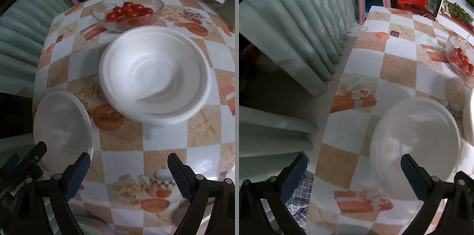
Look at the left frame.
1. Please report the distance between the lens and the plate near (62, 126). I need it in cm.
Close to 19.0 cm.
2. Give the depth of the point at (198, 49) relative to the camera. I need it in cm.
I'd estimate 9.0 cm.
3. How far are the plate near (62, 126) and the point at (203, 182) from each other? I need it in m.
roughly 0.215 m
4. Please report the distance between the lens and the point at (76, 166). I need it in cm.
8.1 cm from the camera.
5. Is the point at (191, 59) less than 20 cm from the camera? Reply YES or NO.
YES.
